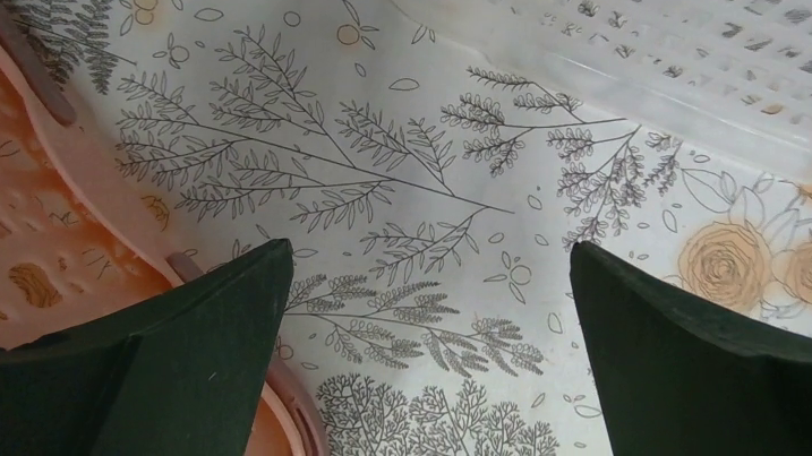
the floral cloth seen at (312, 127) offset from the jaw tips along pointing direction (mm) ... 58
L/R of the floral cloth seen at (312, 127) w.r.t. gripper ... left
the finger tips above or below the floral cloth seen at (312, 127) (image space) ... below
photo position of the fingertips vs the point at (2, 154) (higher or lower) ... lower
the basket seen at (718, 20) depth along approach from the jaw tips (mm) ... 54
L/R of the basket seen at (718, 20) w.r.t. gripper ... right
